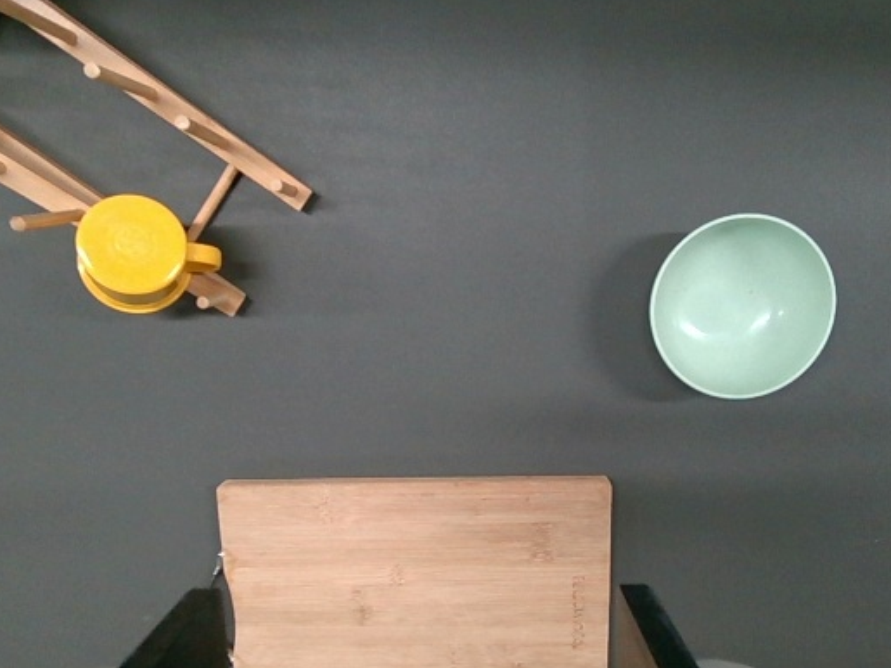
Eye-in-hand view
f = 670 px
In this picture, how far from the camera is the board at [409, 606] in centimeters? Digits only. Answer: 57.7
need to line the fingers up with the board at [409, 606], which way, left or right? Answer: left
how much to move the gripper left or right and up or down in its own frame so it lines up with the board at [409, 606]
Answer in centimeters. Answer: 3.9 left, 17.2 down
